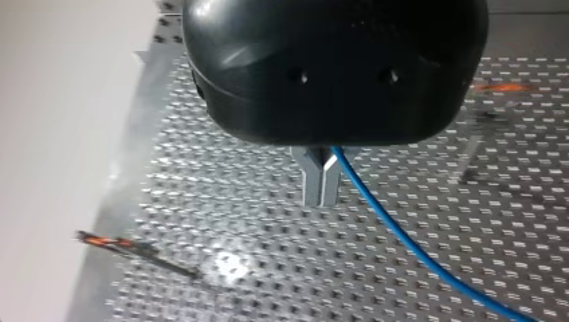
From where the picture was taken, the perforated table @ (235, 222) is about 46cm away.
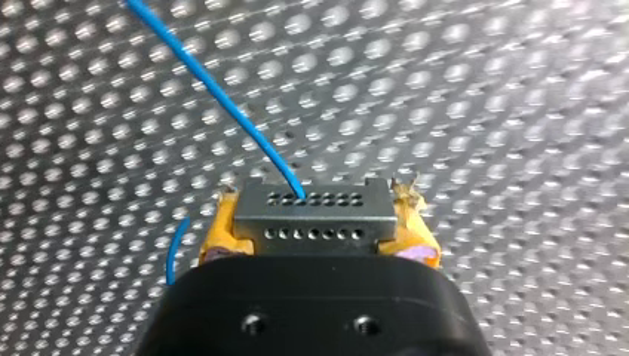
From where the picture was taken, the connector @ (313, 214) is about 12cm away.
